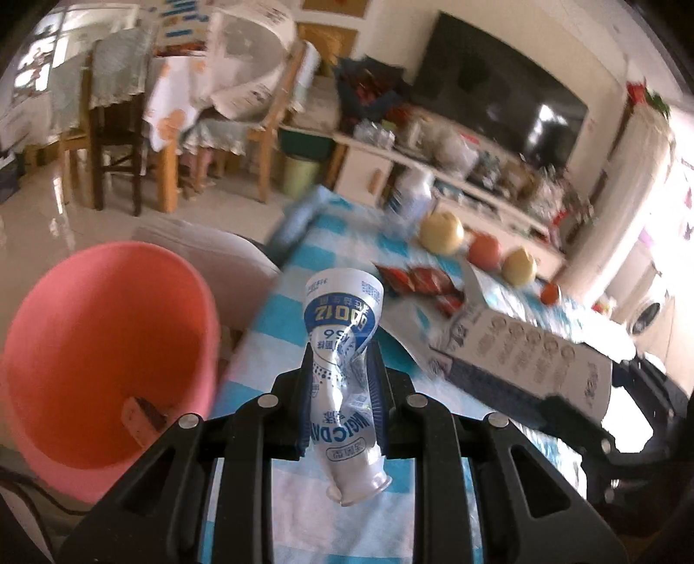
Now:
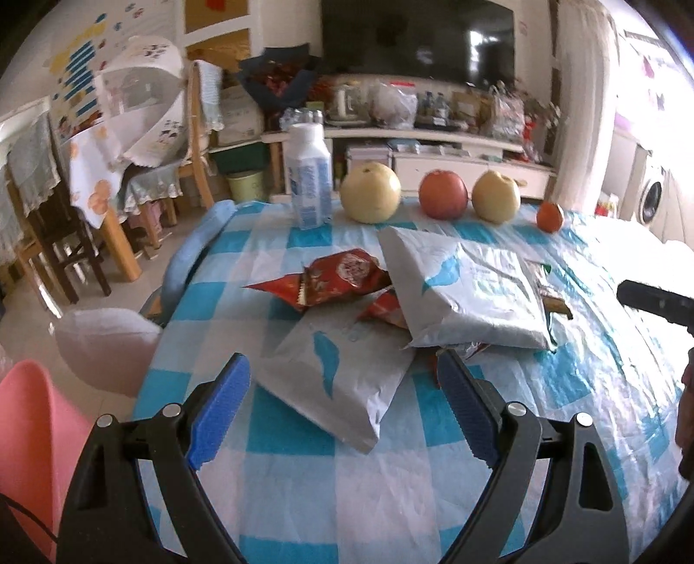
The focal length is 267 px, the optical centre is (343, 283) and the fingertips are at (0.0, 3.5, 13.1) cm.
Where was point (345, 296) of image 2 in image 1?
[433, 293]
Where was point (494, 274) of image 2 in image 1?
[512, 312]
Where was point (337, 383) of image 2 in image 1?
[429, 338]
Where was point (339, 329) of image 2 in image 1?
[427, 309]
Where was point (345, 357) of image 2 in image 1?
[433, 325]
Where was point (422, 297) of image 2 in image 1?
[482, 306]
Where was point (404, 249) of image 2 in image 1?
[476, 279]
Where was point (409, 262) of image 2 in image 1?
[478, 287]
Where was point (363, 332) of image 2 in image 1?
[438, 315]
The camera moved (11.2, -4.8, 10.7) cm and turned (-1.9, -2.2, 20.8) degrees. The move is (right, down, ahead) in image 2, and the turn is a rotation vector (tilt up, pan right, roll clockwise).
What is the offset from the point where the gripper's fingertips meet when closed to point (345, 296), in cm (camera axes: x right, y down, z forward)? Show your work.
Match in image 1: (433, 293)
Lens distortion: small
With the camera's turn undone = (433, 293) rotated by (1.9, 2.2, -20.8) degrees = (441, 249)
Parallax in x = 441 - 345 = 96 px
Pixels from centre = 441 - 343 = 98 px
Depth = (focal length × move right - pixels from centre × move ahead) / parallax = (267 × 11.2 - 98 × 10.7) / 96 = (2990.4 - 1048.6) / 96 = 1941.8 / 96 = 20.2 cm
Right of the camera = (x - centre x) × depth / focal length = (345 - 343) × 20.2 / 267 = 0.2 cm
Down from the camera = (y - centre y) × depth / focal length = (296 - 283) × 20.2 / 267 = 1.0 cm
From the fingertips = (right, down, depth) - fingertips = (0.2, 1.0, 20.2) - (0.0, 3.5, 13.1) = (0.2, -2.5, 7.1) cm
Between the fingers? no
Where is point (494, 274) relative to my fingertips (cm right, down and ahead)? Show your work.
Match in image 1: (512, 312)
Lens distortion: too large to triangulate
Depth ≈ 17.4 cm
Right of the camera ≈ 11.2 cm
Down from the camera ≈ -0.7 cm
From the fingertips = (right, down, depth) - fingertips = (11.2, -0.7, 17.4) - (0.0, 3.5, 13.1) = (11.2, -4.2, 4.3) cm
Between the fingers? no
